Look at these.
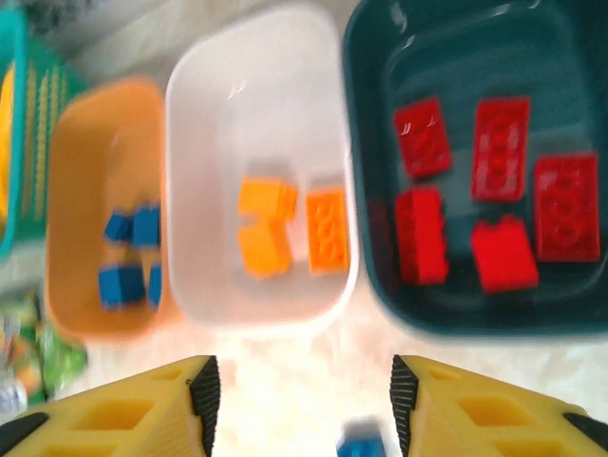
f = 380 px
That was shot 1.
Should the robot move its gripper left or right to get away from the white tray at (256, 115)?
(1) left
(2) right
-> 2
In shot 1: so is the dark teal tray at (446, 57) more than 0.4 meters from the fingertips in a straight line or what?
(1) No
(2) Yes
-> 1
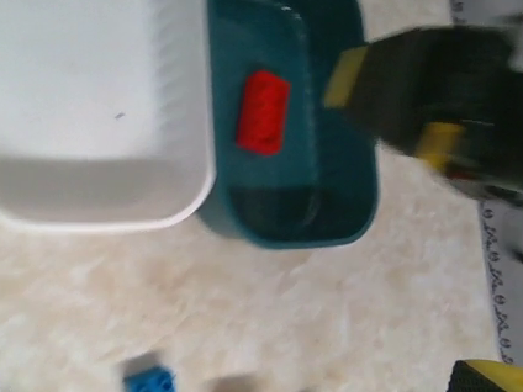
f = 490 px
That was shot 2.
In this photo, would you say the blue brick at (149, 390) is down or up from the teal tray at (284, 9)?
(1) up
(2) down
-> 2
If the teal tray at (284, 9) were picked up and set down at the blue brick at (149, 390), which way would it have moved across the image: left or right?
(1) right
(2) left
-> 2
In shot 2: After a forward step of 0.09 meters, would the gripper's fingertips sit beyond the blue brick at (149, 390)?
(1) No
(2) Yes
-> 1
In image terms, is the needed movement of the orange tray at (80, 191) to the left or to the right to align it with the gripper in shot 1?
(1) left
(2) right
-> 2
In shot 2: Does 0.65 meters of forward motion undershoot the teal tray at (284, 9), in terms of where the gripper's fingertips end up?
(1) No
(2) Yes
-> 1
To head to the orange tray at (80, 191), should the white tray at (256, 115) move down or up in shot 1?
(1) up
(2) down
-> 2
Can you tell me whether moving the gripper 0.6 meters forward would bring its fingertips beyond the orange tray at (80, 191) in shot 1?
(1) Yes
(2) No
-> 1
